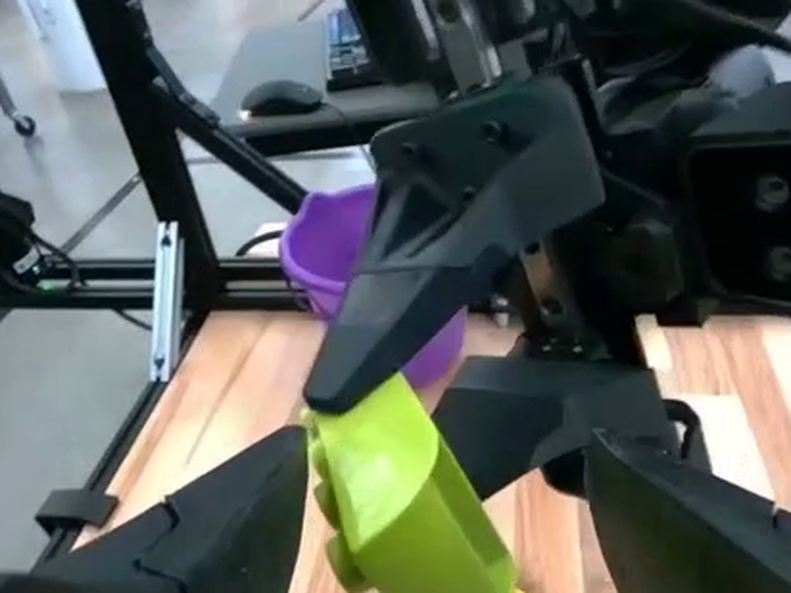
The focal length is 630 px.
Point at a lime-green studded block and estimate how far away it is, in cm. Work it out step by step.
Location: (417, 547)
Edge pixels: (334, 572), (472, 493)
Size in the image = √((472 − 334)² + (572 − 493)²) = 159 px
Actual size ≈ 2.5 cm
Distance = focal length × actual size / size in the image = 630 × 2.5 / 159 = 9.9 cm
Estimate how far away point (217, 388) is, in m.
0.575
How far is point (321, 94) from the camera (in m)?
0.913
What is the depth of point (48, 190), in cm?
305.1
